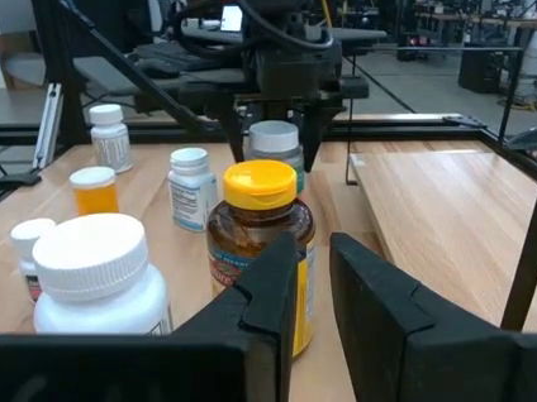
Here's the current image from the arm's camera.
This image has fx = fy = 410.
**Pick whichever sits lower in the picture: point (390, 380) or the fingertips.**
Point (390, 380).

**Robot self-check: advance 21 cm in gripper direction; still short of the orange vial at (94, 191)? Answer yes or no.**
Yes.

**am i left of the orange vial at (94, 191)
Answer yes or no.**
No.

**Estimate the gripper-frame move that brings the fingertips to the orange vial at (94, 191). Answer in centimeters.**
Left: 20.0 cm / down: 10.7 cm / forward: 29.3 cm.

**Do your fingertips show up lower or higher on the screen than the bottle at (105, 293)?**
Higher.

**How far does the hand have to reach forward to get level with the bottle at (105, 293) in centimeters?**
6.1 cm.

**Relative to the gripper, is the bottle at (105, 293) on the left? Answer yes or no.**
Yes.

